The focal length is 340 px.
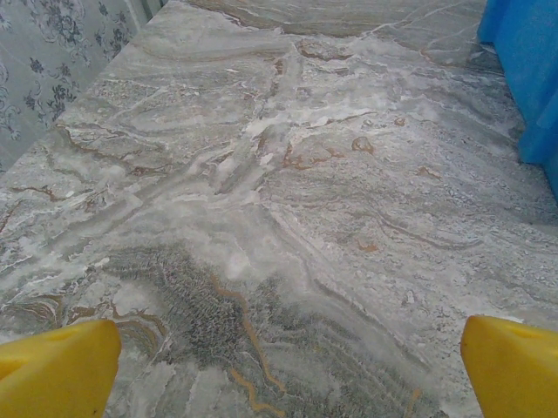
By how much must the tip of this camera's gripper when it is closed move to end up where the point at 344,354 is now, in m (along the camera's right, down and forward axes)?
(0.024, 0.025, 0.048)

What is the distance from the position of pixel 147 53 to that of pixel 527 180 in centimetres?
32.0

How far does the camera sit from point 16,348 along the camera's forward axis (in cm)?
7.4

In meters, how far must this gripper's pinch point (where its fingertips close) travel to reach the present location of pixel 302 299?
0.066

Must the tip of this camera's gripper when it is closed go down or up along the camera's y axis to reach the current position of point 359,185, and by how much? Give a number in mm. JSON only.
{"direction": "up", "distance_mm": 49}

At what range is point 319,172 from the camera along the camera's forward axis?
20.5cm

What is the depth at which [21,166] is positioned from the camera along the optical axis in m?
0.235

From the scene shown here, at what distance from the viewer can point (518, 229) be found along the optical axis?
16.9cm

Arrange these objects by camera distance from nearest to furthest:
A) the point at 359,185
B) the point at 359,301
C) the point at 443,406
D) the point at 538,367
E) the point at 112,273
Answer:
the point at 538,367
the point at 443,406
the point at 359,301
the point at 112,273
the point at 359,185

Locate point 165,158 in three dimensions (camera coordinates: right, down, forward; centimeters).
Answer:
(-7.8, -3.4, 22.6)

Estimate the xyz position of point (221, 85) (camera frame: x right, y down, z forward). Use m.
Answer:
(-0.050, -0.099, 0.272)

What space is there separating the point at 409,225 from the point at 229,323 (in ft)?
0.333

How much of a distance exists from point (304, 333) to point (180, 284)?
66 millimetres

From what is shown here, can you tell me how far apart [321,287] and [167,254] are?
82 millimetres

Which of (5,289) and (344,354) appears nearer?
(344,354)

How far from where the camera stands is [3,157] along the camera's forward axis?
0.275m

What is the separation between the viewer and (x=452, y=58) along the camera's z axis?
26.6 centimetres

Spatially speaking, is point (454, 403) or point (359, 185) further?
point (359, 185)

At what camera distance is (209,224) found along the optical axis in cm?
18.9

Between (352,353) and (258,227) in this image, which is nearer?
(352,353)

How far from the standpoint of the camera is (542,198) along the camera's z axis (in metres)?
0.179

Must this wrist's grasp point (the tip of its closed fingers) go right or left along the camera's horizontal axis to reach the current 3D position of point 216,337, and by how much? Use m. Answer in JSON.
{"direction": "left", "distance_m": 0.031}

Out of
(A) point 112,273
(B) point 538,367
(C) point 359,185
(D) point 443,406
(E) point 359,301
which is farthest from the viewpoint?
(C) point 359,185

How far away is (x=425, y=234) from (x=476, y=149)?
0.074 meters

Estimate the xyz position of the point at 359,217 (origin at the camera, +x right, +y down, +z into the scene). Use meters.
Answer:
(0.041, 0.004, 0.183)

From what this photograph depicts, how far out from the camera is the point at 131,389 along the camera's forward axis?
5.53 inches

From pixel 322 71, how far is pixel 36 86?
251 millimetres
